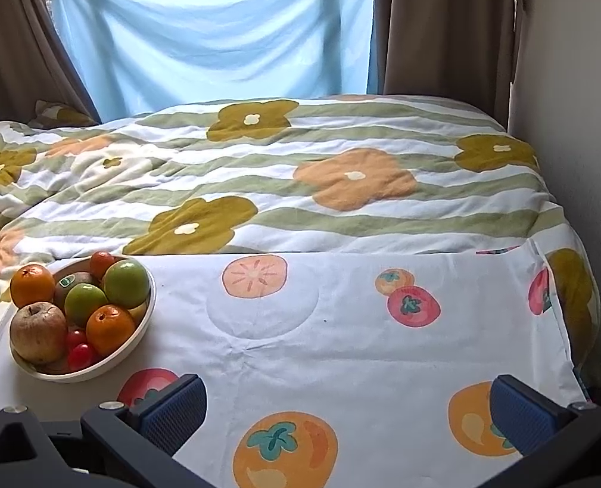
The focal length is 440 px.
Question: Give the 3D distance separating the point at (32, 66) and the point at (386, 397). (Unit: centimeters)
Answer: 187.6 cm

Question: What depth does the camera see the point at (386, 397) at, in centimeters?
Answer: 38.8 cm

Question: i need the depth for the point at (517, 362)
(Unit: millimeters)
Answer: 399 mm

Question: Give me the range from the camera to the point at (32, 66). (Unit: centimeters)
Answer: 150.7 cm

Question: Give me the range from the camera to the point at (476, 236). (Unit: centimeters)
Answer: 82.0 cm

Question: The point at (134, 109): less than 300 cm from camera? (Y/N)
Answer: Y

